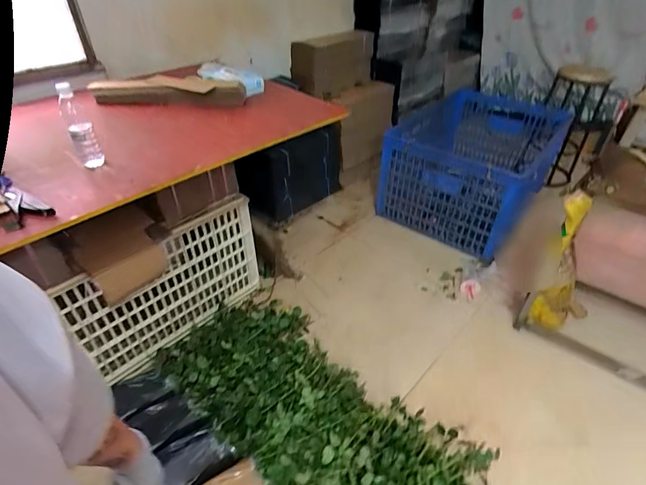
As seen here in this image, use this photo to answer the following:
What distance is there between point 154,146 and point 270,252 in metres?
0.697

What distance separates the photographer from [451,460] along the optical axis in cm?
118.6

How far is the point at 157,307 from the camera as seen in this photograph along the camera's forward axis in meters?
1.515

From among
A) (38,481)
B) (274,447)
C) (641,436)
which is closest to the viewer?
(38,481)

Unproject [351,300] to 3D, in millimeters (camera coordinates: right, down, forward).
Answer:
(142, 289, 1888)

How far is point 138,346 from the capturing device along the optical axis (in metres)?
1.550

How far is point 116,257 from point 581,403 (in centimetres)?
181.2

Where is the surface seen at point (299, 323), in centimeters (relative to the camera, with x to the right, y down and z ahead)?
(-10.2, 34.7, 161.9)

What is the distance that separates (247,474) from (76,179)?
39.28 inches

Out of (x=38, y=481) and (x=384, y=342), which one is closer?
(x=38, y=481)

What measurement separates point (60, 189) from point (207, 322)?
3.012 ft

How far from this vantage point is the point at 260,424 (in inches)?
49.49

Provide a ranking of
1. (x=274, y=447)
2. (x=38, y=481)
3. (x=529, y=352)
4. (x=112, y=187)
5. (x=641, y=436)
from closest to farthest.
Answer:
(x=38, y=481), (x=112, y=187), (x=274, y=447), (x=641, y=436), (x=529, y=352)

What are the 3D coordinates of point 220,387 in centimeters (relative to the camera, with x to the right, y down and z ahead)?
(-36.8, 52.0, 136.0)

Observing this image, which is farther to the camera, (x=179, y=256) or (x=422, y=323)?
(x=422, y=323)

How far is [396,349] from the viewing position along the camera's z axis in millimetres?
1744

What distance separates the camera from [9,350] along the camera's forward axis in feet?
0.735

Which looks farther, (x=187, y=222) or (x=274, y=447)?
(x=187, y=222)

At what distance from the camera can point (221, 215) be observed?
60.80 inches

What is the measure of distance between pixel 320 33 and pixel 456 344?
1.892 meters

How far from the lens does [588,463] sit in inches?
53.50

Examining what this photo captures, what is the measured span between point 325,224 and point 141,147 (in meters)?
1.250

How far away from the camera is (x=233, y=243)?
5.515ft
